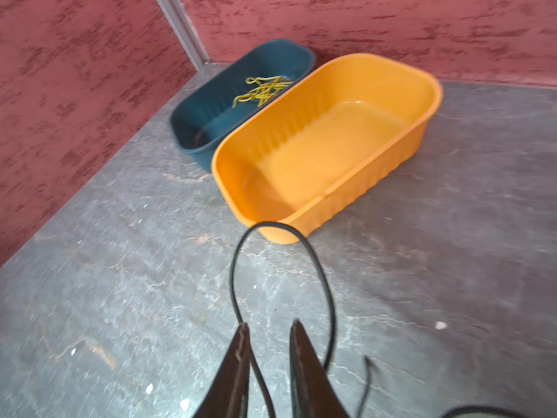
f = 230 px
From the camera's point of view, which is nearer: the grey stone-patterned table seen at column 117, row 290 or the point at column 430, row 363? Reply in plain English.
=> The nearer to the camera, of the grey stone-patterned table seen at column 117, row 290 and the point at column 430, row 363, is the point at column 430, row 363.
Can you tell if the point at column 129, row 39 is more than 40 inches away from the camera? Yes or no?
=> No
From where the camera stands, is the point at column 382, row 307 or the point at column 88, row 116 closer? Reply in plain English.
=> Of the two, the point at column 382, row 307 and the point at column 88, row 116, the one nearest the camera is the point at column 382, row 307.
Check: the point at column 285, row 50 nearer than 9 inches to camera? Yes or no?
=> No
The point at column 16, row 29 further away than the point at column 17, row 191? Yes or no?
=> No
